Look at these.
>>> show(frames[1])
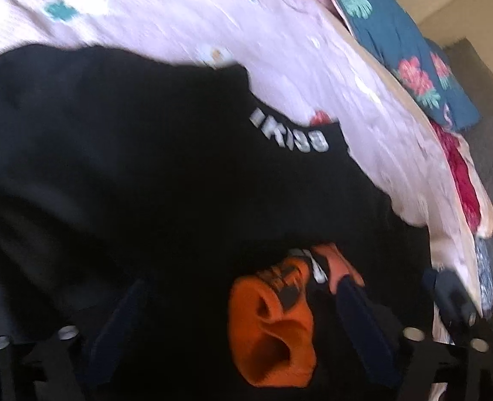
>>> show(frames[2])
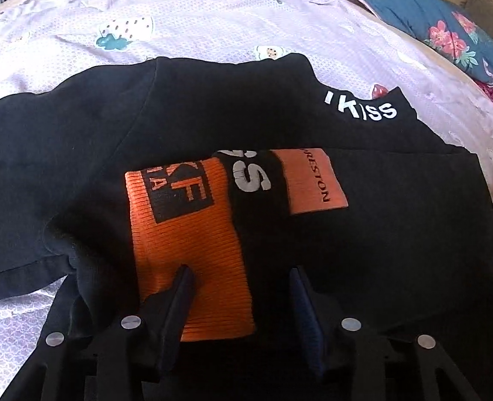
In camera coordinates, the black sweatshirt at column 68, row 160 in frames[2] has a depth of twelve centimetres.
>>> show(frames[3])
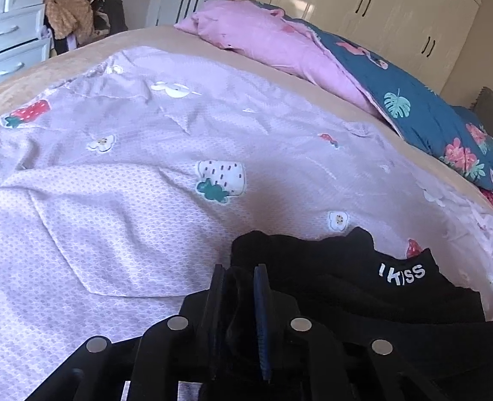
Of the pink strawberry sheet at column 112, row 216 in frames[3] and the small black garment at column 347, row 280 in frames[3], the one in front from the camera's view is the pink strawberry sheet.
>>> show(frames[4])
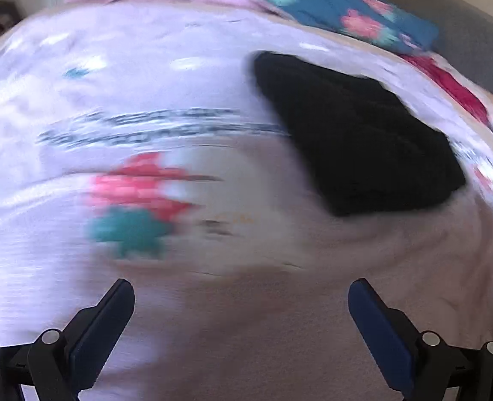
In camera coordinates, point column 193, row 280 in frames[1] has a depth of fourteen centimetres.
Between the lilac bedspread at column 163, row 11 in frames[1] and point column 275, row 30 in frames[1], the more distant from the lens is point column 275, row 30 in frames[1].
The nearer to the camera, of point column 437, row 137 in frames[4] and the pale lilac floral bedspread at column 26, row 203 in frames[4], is the pale lilac floral bedspread at column 26, row 203 in frames[4].
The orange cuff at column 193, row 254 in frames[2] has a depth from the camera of eleven centimetres.
